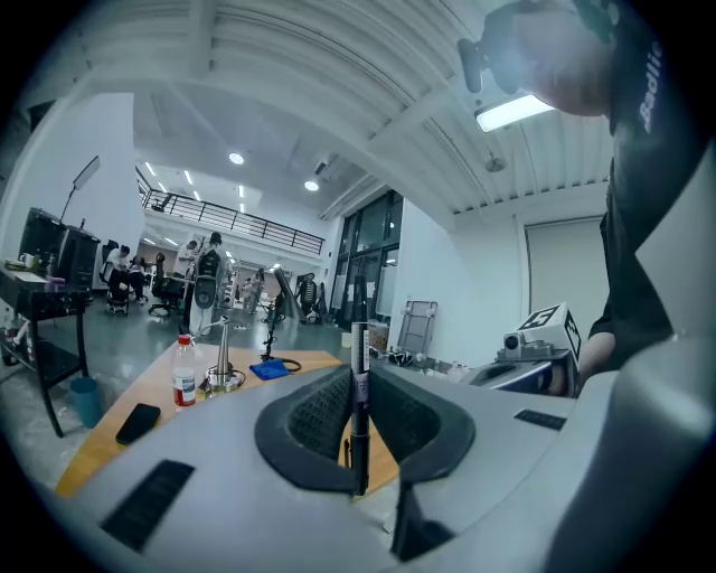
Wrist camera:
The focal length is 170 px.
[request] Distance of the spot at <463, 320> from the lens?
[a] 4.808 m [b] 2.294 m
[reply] b
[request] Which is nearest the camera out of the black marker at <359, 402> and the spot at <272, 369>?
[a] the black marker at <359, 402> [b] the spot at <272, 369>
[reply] a
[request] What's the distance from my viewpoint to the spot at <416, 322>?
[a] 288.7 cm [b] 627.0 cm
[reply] a
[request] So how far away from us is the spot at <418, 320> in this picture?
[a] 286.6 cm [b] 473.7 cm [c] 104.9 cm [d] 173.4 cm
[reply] a
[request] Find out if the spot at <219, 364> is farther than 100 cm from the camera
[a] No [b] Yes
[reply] a
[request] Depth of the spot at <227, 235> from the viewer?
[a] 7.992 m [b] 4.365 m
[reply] b
